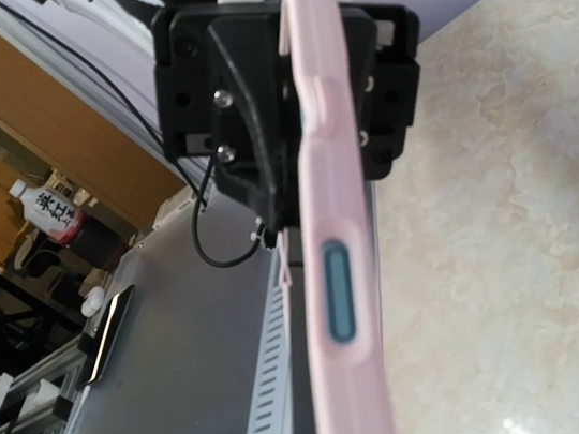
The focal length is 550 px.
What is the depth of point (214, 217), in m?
0.748
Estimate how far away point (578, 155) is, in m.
0.331
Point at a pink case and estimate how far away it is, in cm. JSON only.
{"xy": [354, 420], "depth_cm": 7.8}
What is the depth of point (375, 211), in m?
0.477
